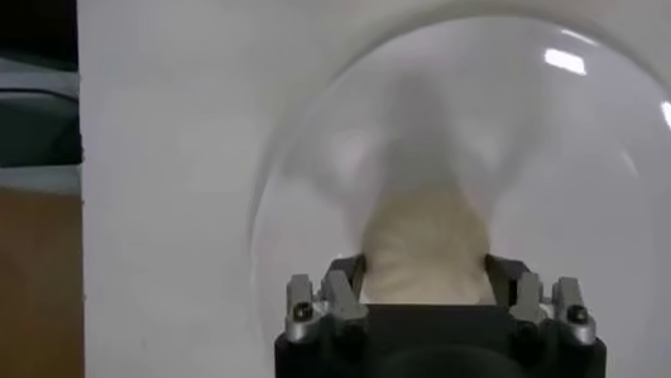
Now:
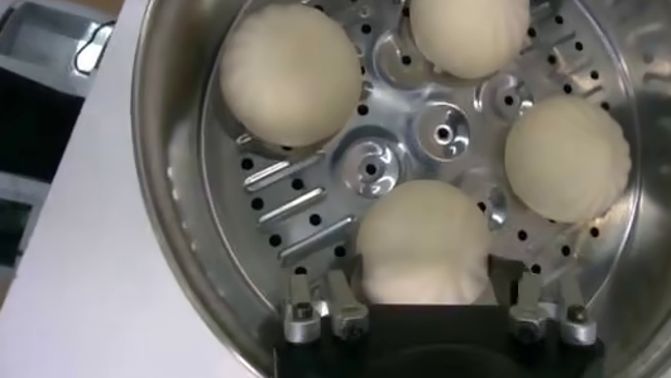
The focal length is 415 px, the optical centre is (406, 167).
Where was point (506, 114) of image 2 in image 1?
out of view
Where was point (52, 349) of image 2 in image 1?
[153, 18]
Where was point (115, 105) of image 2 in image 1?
out of view
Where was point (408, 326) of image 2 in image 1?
on the gripper
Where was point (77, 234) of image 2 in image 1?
out of view
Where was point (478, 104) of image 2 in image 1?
out of view
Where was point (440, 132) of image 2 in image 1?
out of view
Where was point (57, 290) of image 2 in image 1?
out of view
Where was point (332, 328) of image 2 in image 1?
on the gripper
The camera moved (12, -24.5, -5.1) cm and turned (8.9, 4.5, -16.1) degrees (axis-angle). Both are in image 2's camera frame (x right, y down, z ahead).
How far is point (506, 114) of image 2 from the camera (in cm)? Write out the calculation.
Match in image 1: out of view, so can't triangulate
Depth ≈ 26.6 cm
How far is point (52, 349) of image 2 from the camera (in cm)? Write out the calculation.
Match in image 1: (153, 18)
Lens distortion: small
With the camera's turn undone = (153, 18) rotated by (-8.9, -4.5, 16.1) degrees = (165, 15)
Parallax in y = 15 - 349 = -334 px
Pixels from centre = 15 - 167 = -152 px
Depth = (focal length × move down - pixels from centre × move ahead) / parallax = (415 × (-24.5) - (-152) × (-5.1)) / (-334) = (-10167.5 - 775.2) / (-334) = -10942.7 / (-334) = 32.8 cm
